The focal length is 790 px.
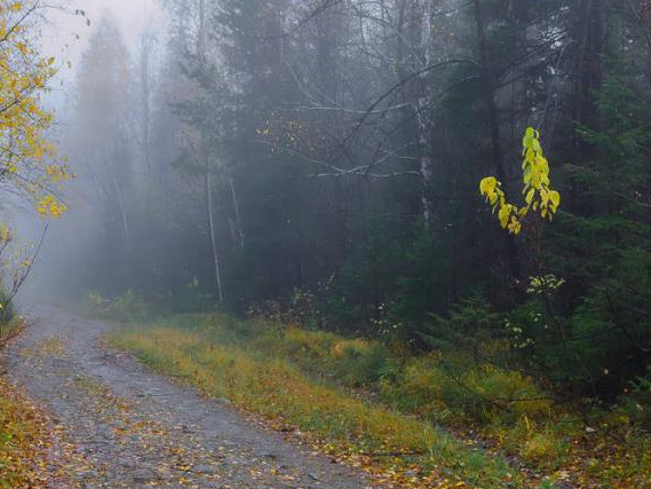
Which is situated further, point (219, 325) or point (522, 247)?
point (219, 325)

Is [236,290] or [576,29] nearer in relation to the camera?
[576,29]

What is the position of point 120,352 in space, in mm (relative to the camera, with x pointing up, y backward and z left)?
(-2825, -20377, 5340)

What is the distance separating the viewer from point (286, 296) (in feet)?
87.5

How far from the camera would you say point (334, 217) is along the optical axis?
25.4 m

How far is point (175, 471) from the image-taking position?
8.78m

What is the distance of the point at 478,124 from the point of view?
1664 cm

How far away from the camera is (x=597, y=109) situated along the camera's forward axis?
44.8 feet

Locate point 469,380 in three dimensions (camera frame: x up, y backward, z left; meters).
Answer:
(-2.30, -13.05, -2.43)

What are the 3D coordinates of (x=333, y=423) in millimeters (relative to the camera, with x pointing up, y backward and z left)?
(-2616, -11296, -116)

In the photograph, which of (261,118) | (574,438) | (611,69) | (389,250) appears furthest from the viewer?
(261,118)

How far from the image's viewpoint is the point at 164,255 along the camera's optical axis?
4041 cm

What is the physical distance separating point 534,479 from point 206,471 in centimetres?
383

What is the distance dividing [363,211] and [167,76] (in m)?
25.8

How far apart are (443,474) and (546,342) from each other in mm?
4116

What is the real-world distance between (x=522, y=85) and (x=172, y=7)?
26254 mm

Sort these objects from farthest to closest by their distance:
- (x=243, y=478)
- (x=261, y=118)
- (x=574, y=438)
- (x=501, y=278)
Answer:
1. (x=261, y=118)
2. (x=501, y=278)
3. (x=574, y=438)
4. (x=243, y=478)

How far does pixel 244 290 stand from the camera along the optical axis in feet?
93.5

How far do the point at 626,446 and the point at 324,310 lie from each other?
47.3 ft

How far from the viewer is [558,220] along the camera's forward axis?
1337 cm

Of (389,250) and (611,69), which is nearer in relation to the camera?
(611,69)

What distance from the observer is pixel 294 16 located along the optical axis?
28.5 metres

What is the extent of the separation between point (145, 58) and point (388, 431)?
37536mm
